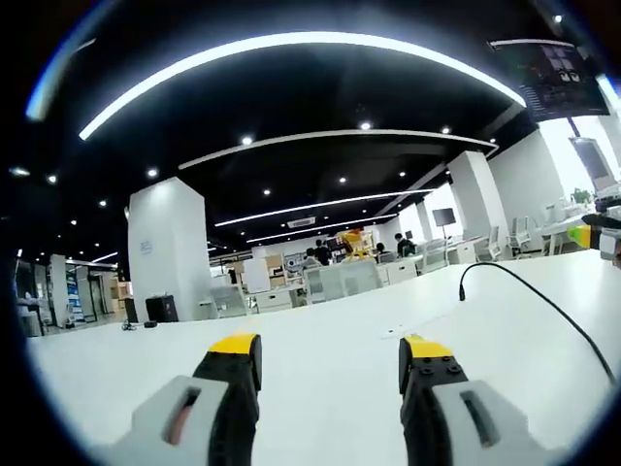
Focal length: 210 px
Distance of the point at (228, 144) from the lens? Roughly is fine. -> ~2.66 meters
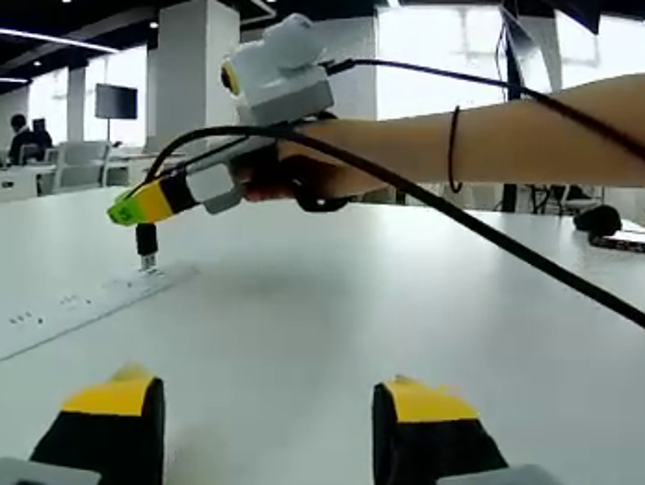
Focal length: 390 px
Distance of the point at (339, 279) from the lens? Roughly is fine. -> ~0.32 meters
